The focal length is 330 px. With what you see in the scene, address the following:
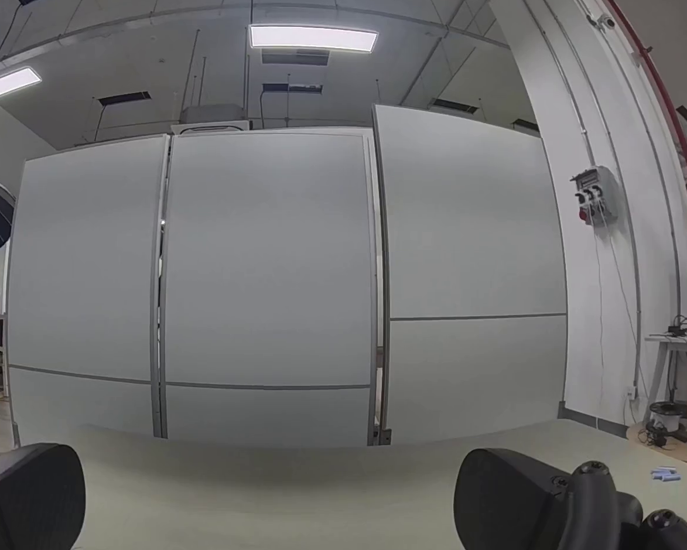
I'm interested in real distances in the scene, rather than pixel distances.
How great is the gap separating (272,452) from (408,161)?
1.42 m

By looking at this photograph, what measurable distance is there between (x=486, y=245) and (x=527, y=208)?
39.9 centimetres

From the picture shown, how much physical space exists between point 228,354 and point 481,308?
1218 millimetres

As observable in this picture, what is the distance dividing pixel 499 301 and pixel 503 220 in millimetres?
426

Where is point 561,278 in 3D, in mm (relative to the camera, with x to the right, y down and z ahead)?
(1296, 6, 1722)

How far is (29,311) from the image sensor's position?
1150mm

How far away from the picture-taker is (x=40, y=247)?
47.30 inches

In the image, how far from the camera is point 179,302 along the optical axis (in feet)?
4.37

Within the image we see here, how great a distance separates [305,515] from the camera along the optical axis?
1.974ft

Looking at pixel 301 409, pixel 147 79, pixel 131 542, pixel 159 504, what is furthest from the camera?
pixel 147 79

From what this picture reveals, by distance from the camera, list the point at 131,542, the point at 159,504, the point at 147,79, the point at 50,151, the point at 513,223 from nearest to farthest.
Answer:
the point at 131,542 → the point at 159,504 → the point at 513,223 → the point at 147,79 → the point at 50,151

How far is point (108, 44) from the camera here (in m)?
3.79

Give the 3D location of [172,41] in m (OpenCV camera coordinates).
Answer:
(-2.660, -4.086, 4.240)

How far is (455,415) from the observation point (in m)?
1.49

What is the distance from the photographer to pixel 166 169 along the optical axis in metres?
1.39

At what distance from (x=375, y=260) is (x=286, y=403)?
0.75m

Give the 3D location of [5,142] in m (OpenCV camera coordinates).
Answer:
(-7.487, -3.299, 4.432)

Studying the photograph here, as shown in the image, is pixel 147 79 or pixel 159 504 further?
pixel 147 79

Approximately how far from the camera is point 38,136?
556.3cm

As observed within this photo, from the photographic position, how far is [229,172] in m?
1.45

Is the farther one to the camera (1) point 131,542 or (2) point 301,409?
(2) point 301,409

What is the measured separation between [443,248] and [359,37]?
7.831 feet

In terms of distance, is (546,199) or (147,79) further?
(147,79)
